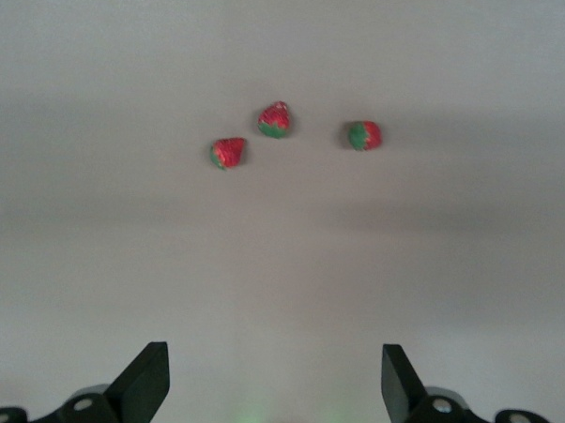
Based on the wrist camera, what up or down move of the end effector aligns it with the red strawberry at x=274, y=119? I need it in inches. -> 5.3 inches up
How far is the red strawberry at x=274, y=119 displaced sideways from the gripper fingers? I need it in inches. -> 0.6 inches left
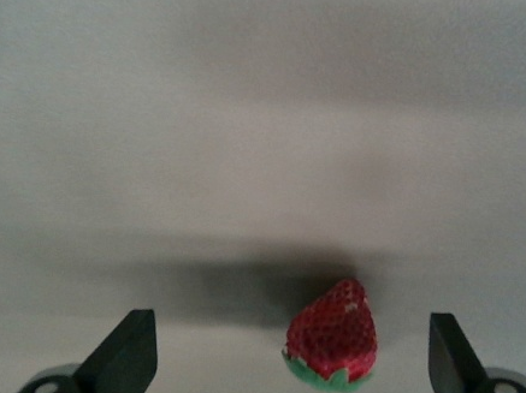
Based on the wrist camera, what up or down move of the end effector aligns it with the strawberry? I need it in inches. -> 0.1 inches down
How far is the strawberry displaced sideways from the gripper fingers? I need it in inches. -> 0.5 inches right
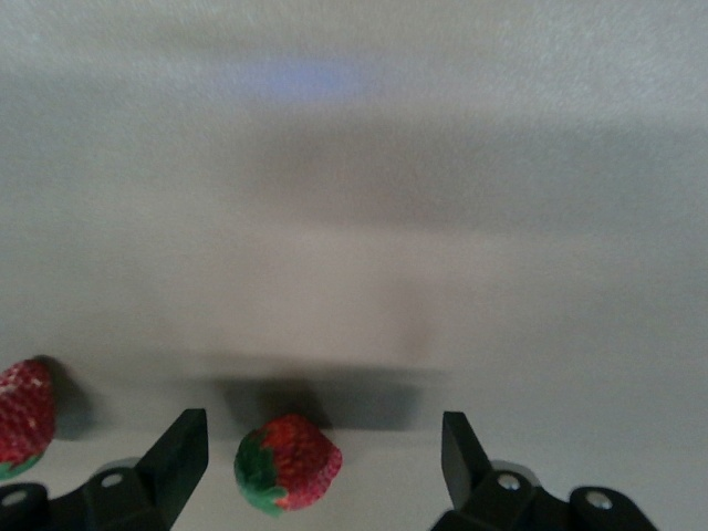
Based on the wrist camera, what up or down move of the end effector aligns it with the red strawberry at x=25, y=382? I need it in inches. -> 0.9 inches up
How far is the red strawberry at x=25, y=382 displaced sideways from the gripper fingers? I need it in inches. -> 3.9 inches left
